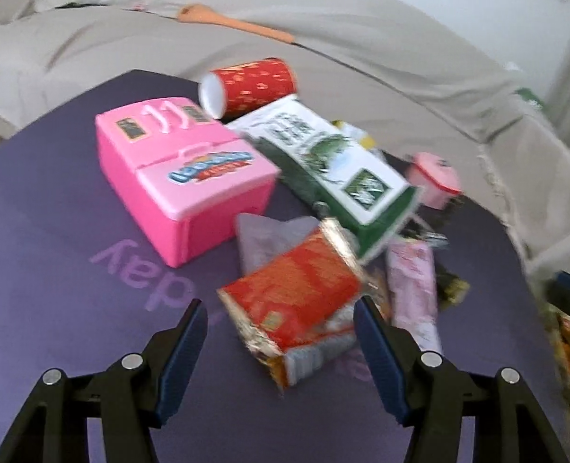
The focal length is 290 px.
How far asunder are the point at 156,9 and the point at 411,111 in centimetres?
98.4

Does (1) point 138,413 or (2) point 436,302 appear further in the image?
(2) point 436,302

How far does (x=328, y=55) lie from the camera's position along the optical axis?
0.76 metres

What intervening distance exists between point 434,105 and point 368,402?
89.4 centimetres

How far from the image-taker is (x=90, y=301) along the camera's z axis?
0.392 feet

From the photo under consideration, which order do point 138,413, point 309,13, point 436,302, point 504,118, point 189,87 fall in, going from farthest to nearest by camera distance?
point 309,13, point 504,118, point 189,87, point 436,302, point 138,413

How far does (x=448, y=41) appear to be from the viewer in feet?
2.08

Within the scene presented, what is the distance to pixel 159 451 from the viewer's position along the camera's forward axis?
0.09 m

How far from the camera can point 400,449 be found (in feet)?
0.37

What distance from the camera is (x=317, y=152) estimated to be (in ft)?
0.72

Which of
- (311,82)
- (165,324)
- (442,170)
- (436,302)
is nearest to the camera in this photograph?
(165,324)

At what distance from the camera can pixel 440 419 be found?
50 millimetres

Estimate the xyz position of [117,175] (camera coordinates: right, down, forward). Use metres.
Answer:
(-0.102, -0.034, 0.155)

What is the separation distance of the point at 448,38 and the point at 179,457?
1024 mm

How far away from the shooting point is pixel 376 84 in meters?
0.66

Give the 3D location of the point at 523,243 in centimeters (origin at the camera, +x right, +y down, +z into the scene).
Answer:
(44.9, 2.2, 40.9)

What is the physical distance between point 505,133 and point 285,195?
31.35 inches

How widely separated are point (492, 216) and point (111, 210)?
1.525 feet

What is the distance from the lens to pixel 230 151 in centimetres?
16.3

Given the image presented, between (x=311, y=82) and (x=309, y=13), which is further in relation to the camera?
(x=309, y=13)

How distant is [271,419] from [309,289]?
65 millimetres

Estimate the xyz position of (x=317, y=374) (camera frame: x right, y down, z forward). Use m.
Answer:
(0.017, 0.073, 0.134)

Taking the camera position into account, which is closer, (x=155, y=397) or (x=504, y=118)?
(x=155, y=397)
